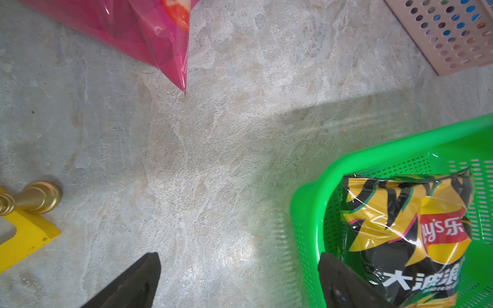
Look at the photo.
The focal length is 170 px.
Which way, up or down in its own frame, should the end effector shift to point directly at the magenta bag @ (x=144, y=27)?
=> up
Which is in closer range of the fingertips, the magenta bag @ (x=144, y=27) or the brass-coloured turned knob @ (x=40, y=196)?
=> the magenta bag
